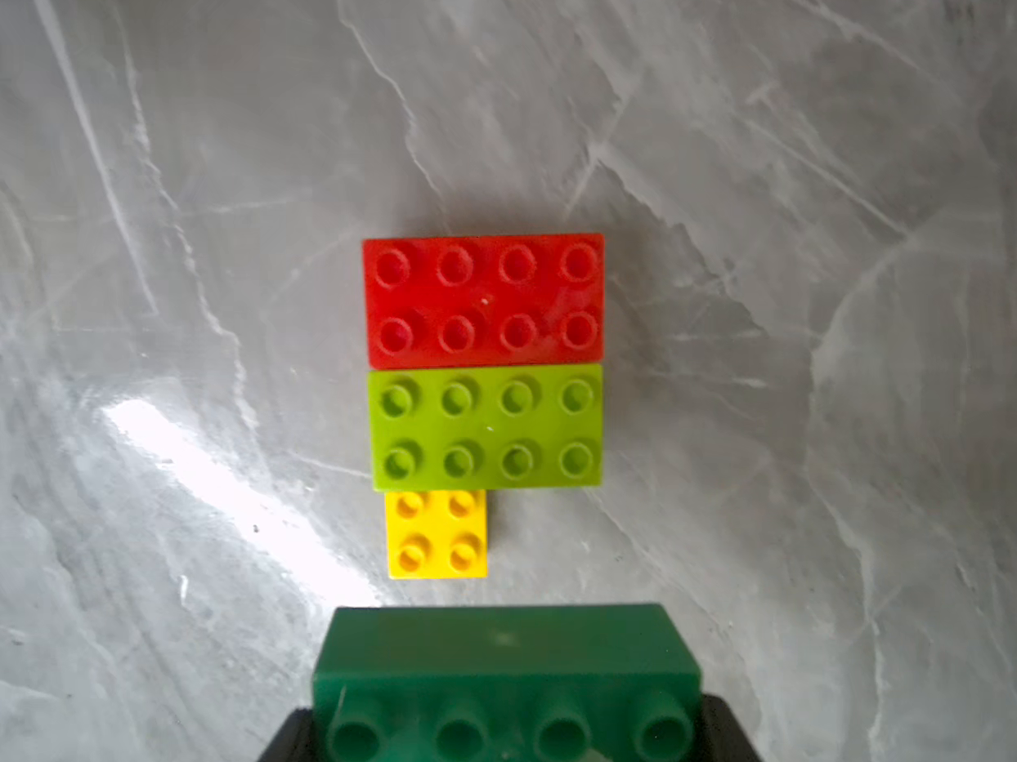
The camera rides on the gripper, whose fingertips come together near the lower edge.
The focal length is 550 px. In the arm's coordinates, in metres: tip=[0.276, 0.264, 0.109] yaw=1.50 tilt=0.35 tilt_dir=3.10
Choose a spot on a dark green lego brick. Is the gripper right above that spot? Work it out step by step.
Dark green lego brick: at (499, 721)
Where the gripper would land: (468, 742)
Gap right in the image ~ 0.004 m
Gap up in the image ~ 0.007 m
Image right, in the arm's axes = (cos(yaw), sin(yaw)) = (cos(1.50), sin(1.50)) = (0.071, 0.997)
Image up, in the arm's axes = (-sin(yaw), cos(yaw)) = (-0.997, 0.071)
Move = gap right * image right + gap up * image up = 0.004 * (0.071, 0.997) + 0.007 * (-0.997, 0.071) = (-0.007, 0.004) m
Goal = tip + move = (0.276, 0.264) + (-0.007, 0.004) = (0.269, 0.268) m
Distance to move = sqrt((-0.007)**2 + 0.004**2) = 0.008 m
Lined up (within 0.02 m)? 0.008 < 0.02, so yes
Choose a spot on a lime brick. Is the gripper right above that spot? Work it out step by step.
Lime brick: at (499, 425)
Where the gripper would land: (468, 742)
Gap right in the image ~ 0.007 m
Gap up in the image ~ 0.045 m
Image right, in the arm's axes = (cos(yaw), sin(yaw)) = (cos(1.50), sin(1.50)) = (0.071, 0.997)
Image up, in the arm's axes = (-sin(yaw), cos(yaw)) = (-0.997, 0.071)
Move = gap right * image right + gap up * image up = 0.007 * (0.071, 0.997) + 0.045 * (-0.997, 0.071) = (-0.044, 0.010) m
Goal = tip + move = (0.276, 0.264) + (-0.044, 0.010) = (0.232, 0.274) m
Distance to move = sqrt((-0.044)**2 + 0.010**2) = 0.045 m
Lined up (within 0.02 m)? 0.045 >= 0.02, so no
